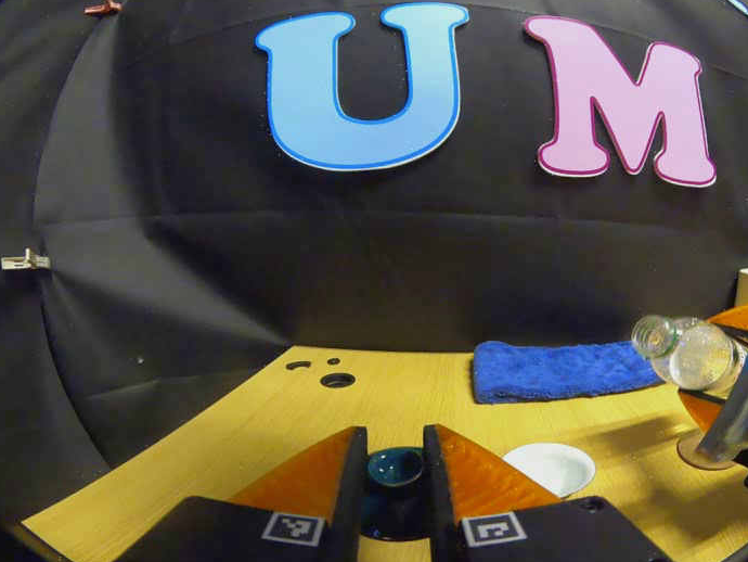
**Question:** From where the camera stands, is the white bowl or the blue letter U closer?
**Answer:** The white bowl, by the look of it.

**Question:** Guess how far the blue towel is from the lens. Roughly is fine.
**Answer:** Depth: 0.46 m.

